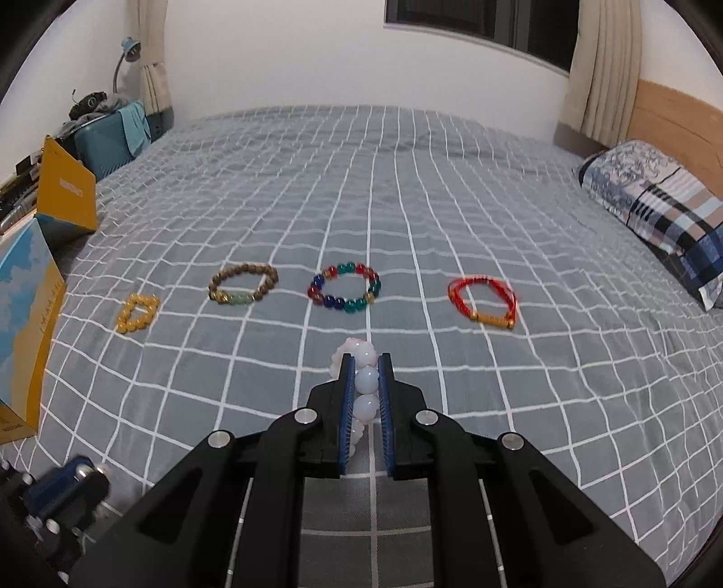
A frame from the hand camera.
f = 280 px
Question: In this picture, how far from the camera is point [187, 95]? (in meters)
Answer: 0.811 m

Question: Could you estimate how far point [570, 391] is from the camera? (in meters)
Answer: 0.178 m

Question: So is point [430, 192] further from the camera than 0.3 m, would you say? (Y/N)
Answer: Y

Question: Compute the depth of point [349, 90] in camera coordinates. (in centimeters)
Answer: 86.4 cm

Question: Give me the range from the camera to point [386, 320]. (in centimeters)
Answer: 22.6 cm

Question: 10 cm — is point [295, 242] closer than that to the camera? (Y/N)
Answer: N

